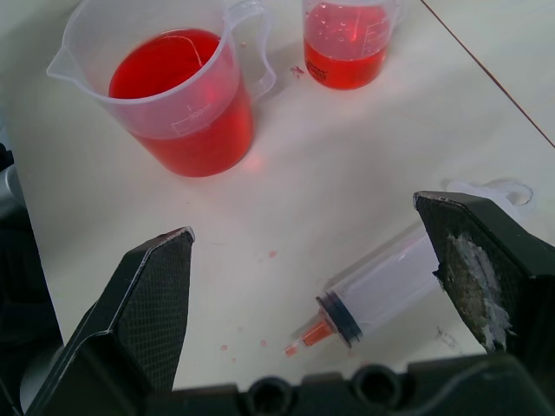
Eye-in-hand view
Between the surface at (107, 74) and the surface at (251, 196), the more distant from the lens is the surface at (251, 196).
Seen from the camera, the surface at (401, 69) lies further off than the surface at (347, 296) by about 2.5 inches.
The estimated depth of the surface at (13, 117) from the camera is 11.6 inches.
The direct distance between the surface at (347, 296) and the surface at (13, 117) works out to 12.3 inches.
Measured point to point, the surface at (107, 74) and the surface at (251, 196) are 4.7 inches apart.
